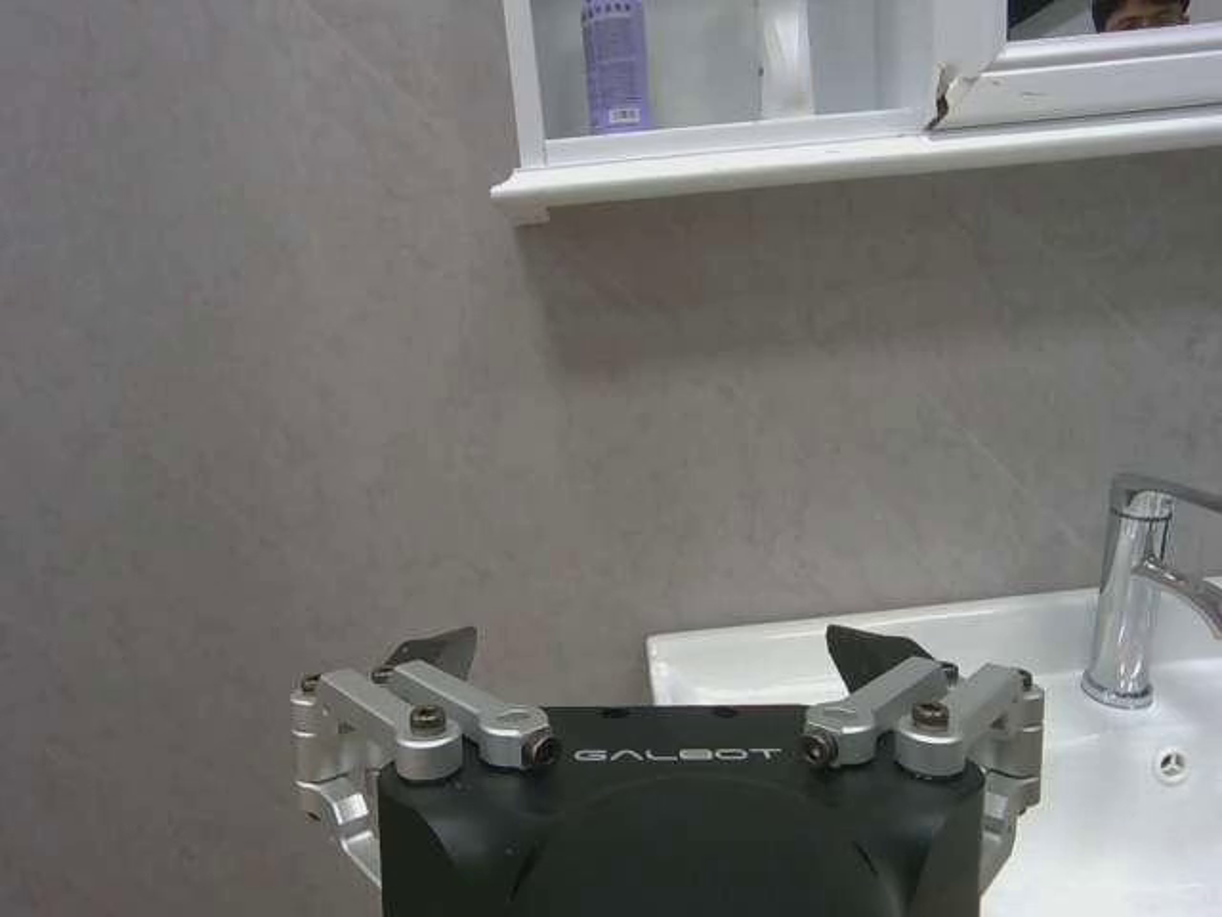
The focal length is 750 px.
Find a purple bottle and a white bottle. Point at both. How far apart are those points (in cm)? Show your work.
Purple bottle: pixel (615, 63), depth ≈ 51.4 cm
White bottle: pixel (785, 56), depth ≈ 51.2 cm
Offset across the image ≈ 11.7 cm
Depth offset = 51.4 − 51.2 = 0.2 cm
Total distance = √(offset across the image² + depth offset²) = √(11.7² + 0.2²) = 11.7 cm
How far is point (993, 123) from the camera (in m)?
0.499
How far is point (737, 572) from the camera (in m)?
0.679
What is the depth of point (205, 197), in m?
0.602
